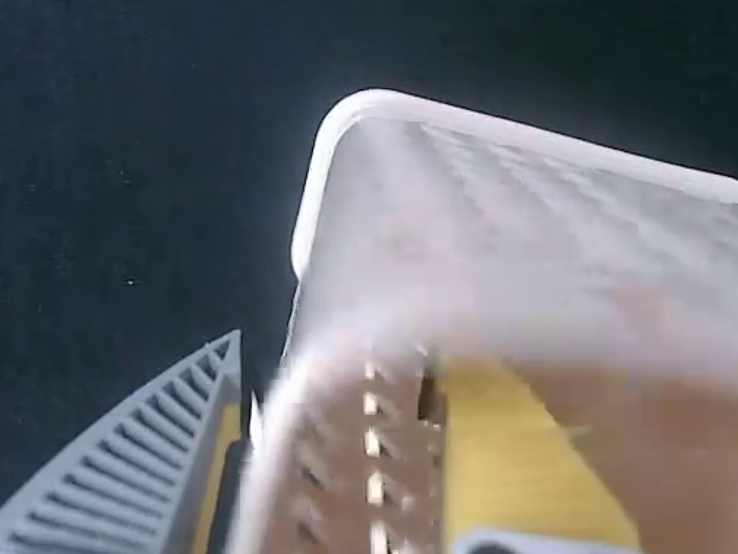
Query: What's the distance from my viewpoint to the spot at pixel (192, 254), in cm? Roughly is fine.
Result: 23
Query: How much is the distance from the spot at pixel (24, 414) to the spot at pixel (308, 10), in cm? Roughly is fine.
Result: 17
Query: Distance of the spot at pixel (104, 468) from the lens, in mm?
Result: 92
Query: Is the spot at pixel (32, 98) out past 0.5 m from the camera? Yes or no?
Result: No
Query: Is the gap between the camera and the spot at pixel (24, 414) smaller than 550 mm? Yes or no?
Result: Yes
